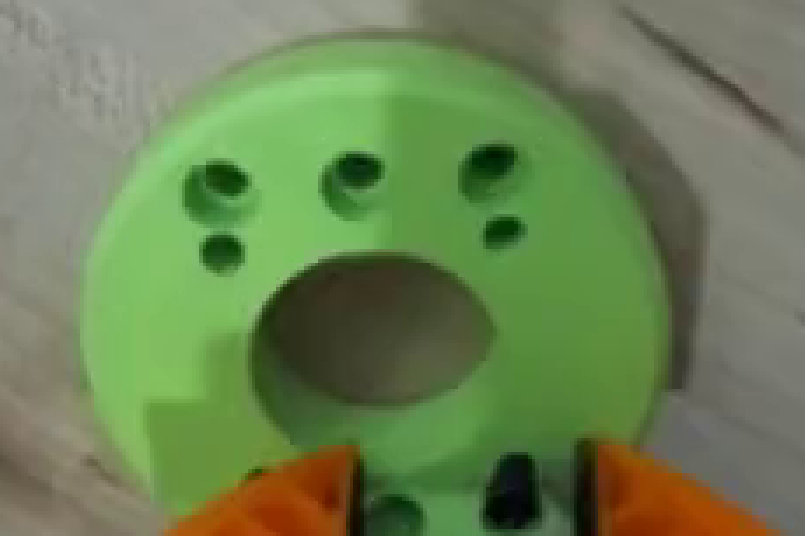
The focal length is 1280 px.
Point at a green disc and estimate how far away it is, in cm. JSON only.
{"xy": [372, 145], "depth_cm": 17.3}
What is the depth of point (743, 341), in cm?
21.2
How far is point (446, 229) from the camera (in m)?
0.180
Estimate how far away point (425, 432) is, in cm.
20.5
